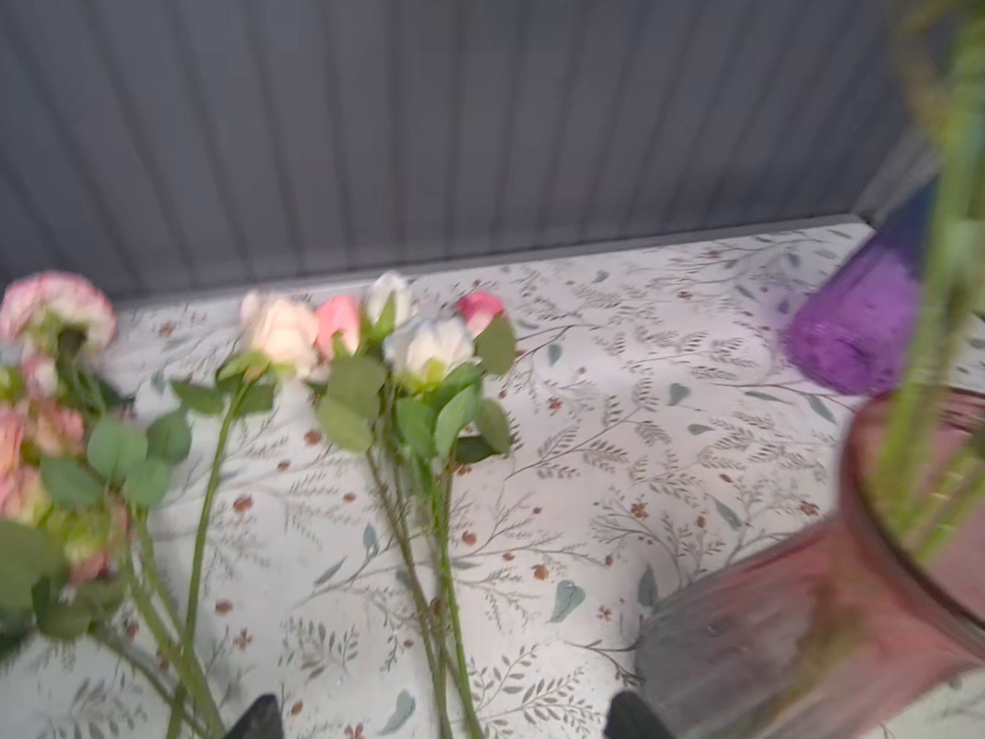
The pink vase @ (x=797, y=646) sits two hundred five millimetres from the camera.
To grasp the white bloom @ (x=280, y=323), the gripper must open about sixty-nine millimetres.
